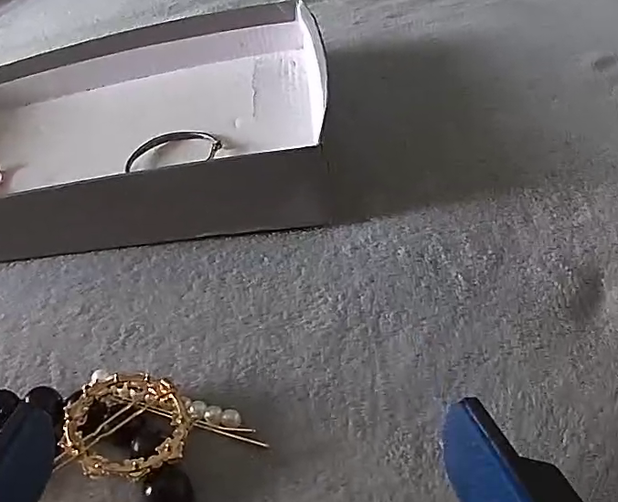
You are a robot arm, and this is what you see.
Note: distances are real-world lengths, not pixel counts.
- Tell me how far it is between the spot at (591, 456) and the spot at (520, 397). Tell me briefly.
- That's roughly 2.9cm.
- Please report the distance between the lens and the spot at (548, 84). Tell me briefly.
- Looks like 30.1cm.
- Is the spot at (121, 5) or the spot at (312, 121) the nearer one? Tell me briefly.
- The closer one is the spot at (312, 121).
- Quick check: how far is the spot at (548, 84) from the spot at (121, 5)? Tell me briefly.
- Roughly 46.1cm in a straight line.
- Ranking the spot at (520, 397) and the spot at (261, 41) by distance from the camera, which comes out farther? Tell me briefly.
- The spot at (261, 41), by depth.
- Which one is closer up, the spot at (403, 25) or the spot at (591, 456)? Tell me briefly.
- Going with the spot at (591, 456).
